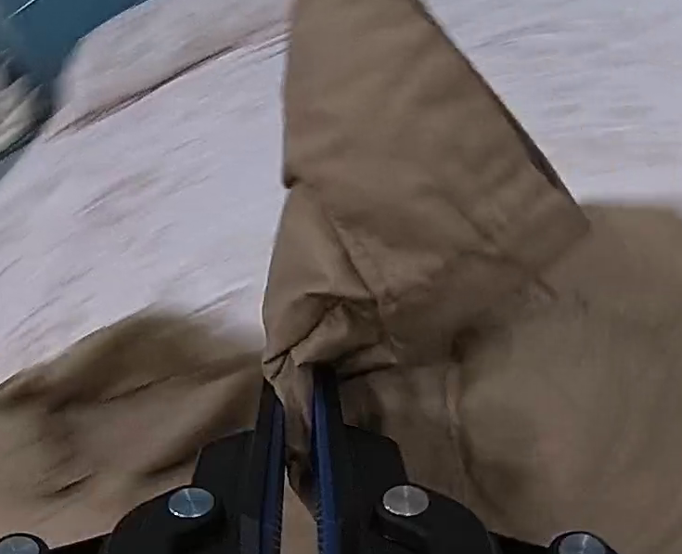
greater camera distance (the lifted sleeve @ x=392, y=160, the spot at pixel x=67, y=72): the spot at pixel x=67, y=72
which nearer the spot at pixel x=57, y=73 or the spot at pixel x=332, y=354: the spot at pixel x=332, y=354
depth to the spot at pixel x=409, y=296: 4.7 in
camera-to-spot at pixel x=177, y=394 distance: 14.5 in
